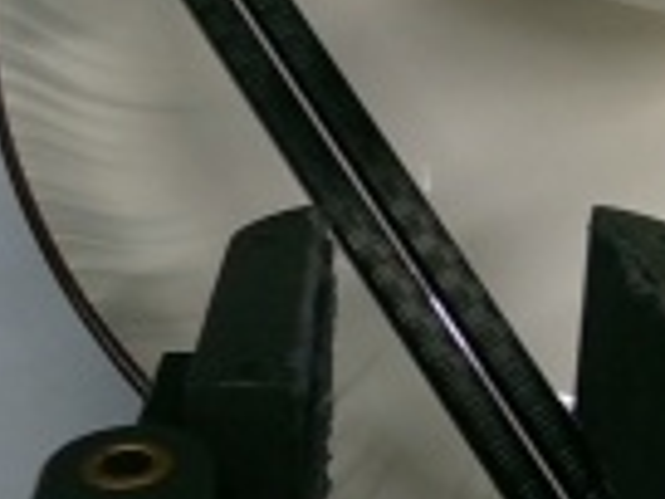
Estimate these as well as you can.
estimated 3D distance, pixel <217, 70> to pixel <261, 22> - 5.2 centimeters.
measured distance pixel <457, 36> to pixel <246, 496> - 10.2 centimeters.
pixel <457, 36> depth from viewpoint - 15.9 centimeters.
